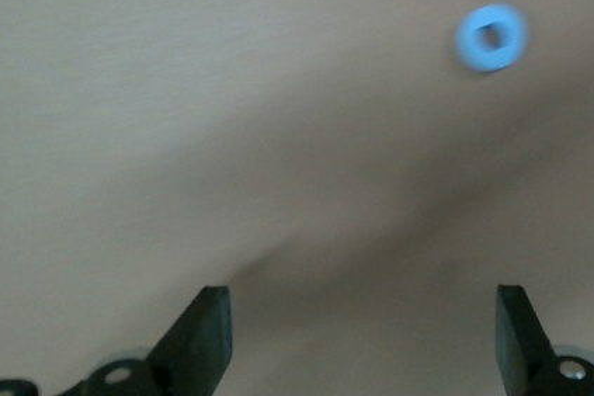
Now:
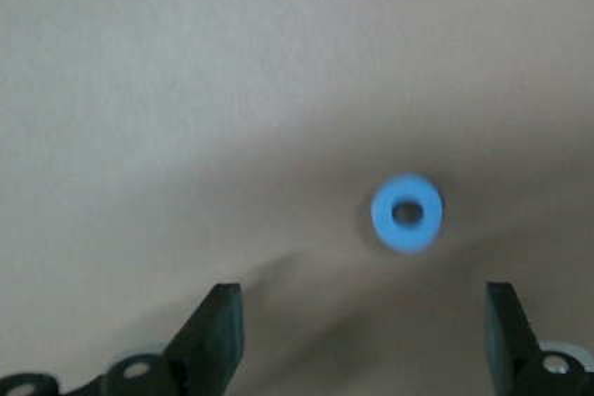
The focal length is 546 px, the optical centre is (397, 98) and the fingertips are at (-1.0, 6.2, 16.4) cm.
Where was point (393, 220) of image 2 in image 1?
[480, 43]
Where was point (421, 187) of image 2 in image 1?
[504, 11]
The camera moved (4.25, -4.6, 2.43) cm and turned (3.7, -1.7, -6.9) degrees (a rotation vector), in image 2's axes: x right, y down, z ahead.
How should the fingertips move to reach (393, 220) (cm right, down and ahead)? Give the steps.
In image 1: (480, 43)
Lens distortion: small
With the camera's turn undone = (480, 43) rotated by (-3.7, 1.7, 6.9) degrees = (500, 90)
Parallax in y = 90 - 220 = -130 px
Pixels from centre = 90 - 98 = -8 px
Depth = (focal length · move down - pixels from centre · move ahead) / parallax = (546 · (-4.6) - (-8) · 2.43) / (-130) = (-2511.6 - (-19.44)) / (-130) = -2492.16 / (-130) = 19.2 cm
Right of the camera = (x - centre x) · depth / focal length = (393 - 397) · 19.2 / 546 = -0.1 cm
Down from the camera = (y - centre y) · depth / focal length = (220 - 98) · 19.2 / 546 = 4.3 cm
Offset = (right, down, depth) - fingertips = (-0.1, 4.3, 19.2) - (-1.0, 6.2, 16.4) = (0.9, -1.9, 2.8) cm
Is that point where the fingertips would close? no
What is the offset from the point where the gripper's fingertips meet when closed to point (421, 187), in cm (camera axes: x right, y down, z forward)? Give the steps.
In image 1: (504, 11)
Lens distortion: small
With the camera's turn undone = (504, 11) rotated by (-3.7, 1.7, 6.9) degrees = (528, 61)
Parallax in y = 61 - 187 = -126 px
Pixels from centre = 61 - 98 = -37 px
Depth = (focal length · move down - pixels from centre · move ahead) / parallax = (546 · (-4.6) - (-37) · 2.43) / (-126) = (-2511.6 - (-89.91)) / (-126) = -2421.69 / (-126) = 19.2 cm
Right of the camera = (x - centre x) · depth / focal length = (421 - 397) · 19.2 / 546 = 0.8 cm
Down from the camera = (y - centre y) · depth / focal length = (187 - 98) · 19.2 / 546 = 3.1 cm
Offset = (right, down, depth) - fingertips = (0.8, 3.1, 19.2) - (-1.0, 6.2, 16.4) = (1.8, -3.1, 2.8) cm
Is that point where the fingertips would close? no
